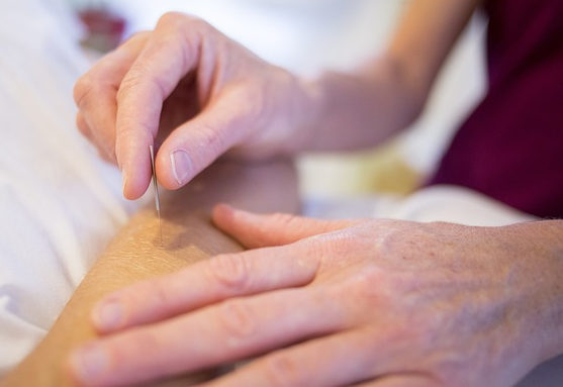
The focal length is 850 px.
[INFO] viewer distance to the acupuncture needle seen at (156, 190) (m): 0.341
